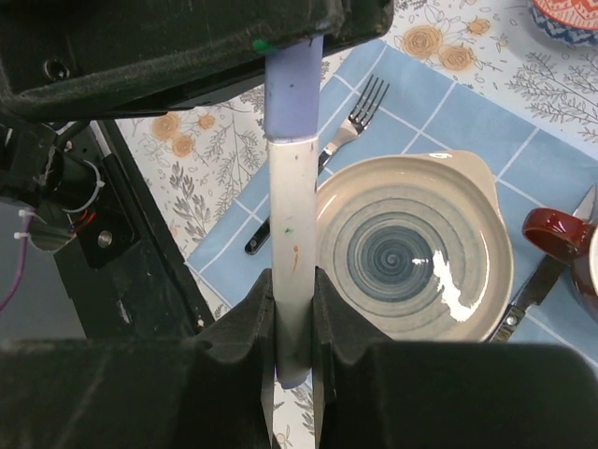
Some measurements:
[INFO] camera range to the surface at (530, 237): 26.2 cm
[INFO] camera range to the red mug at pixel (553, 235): 24.5 cm
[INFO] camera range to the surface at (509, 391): 3.2 cm
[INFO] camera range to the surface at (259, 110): 40.9 cm
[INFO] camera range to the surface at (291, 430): 32.5 cm
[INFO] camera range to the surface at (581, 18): 32.7 cm
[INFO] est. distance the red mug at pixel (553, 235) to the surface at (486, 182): 7.1 cm
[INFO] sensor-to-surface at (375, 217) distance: 33.5 cm
